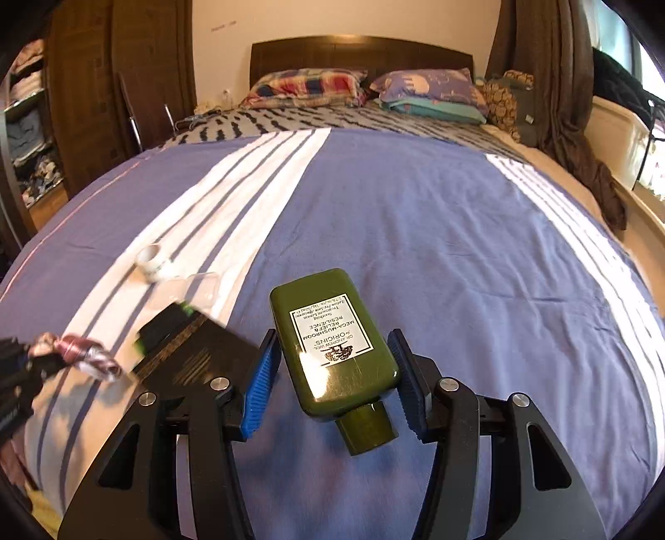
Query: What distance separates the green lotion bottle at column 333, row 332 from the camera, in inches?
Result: Around 4.0 in.
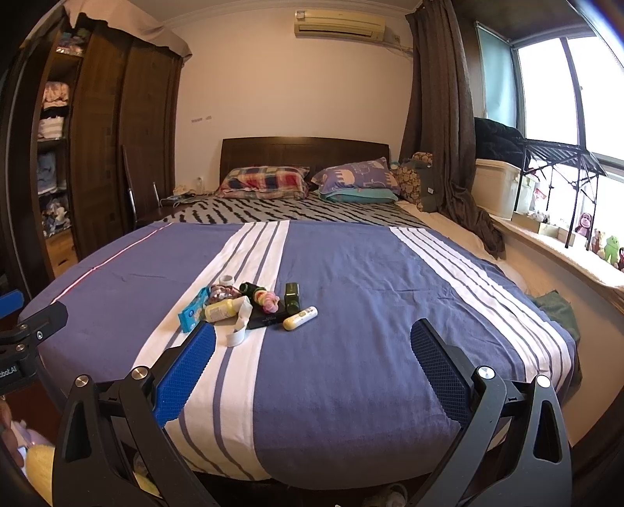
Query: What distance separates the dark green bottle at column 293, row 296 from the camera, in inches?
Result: Around 16.3 in.
